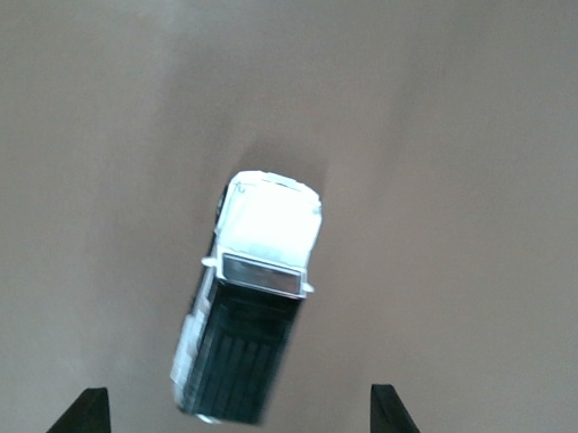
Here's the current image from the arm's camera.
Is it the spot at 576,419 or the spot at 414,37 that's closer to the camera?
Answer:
The spot at 414,37
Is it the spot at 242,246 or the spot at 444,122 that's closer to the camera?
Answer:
The spot at 242,246
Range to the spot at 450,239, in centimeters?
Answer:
27.5 centimeters
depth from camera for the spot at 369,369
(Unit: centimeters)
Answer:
28.1 centimeters
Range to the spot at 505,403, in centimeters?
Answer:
30.8 centimeters
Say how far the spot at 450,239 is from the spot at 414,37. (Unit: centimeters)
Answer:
12.0 centimeters
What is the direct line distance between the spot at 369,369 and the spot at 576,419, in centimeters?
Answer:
17.1 centimeters
